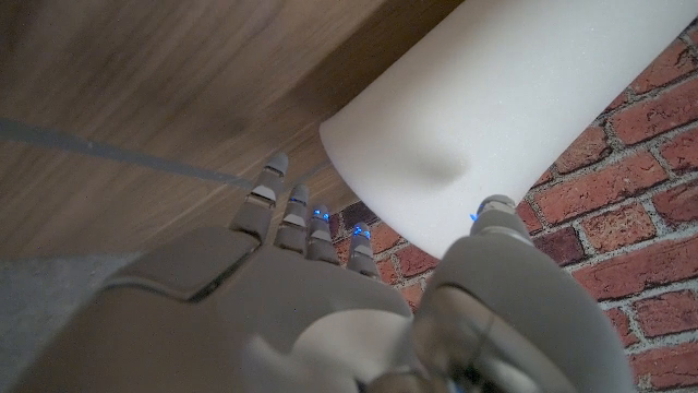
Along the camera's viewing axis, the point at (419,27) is 0.198m out.
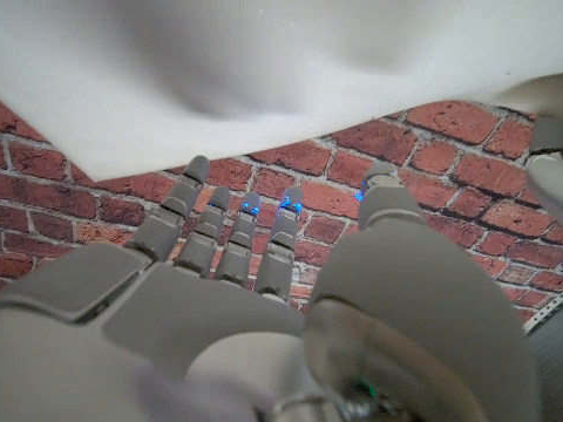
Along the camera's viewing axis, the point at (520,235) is 0.716m out.
